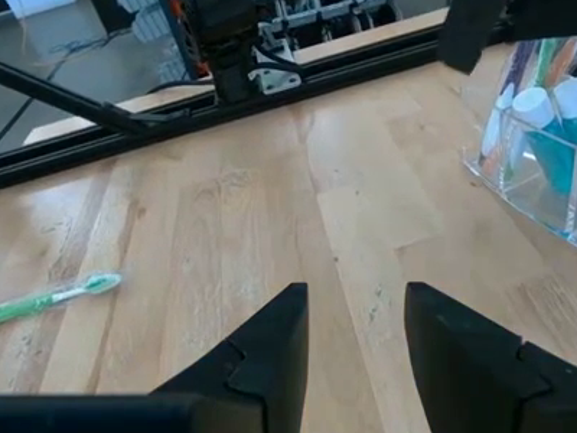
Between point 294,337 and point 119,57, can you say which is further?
point 119,57

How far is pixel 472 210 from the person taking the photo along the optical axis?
0.371 meters

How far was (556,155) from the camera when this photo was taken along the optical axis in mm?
305

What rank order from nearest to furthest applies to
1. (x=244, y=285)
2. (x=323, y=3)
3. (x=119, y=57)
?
1. (x=244, y=285)
2. (x=323, y=3)
3. (x=119, y=57)

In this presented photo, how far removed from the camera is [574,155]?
291 millimetres

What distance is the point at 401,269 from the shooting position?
34.2cm

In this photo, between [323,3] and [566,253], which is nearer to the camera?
[566,253]

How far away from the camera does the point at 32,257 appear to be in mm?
485

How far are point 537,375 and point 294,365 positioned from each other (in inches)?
1.48

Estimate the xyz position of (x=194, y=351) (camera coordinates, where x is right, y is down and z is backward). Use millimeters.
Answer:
(-67, 97, -336)

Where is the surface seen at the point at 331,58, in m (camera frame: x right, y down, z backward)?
(0.059, -0.215, -0.635)

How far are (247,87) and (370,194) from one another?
0.875 feet

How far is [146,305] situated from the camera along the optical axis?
15.18 inches

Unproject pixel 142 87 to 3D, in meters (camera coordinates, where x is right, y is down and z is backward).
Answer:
(-0.943, -0.835, -3.066)

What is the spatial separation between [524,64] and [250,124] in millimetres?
336

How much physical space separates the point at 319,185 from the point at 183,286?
0.521 ft

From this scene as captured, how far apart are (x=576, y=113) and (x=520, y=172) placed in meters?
0.064

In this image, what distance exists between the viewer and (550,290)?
0.294m

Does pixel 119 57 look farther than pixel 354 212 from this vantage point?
Yes

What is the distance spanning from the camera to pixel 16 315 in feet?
1.368

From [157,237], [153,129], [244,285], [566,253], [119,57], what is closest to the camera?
[566,253]

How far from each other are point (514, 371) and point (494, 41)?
62.7cm

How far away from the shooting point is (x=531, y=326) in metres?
0.278
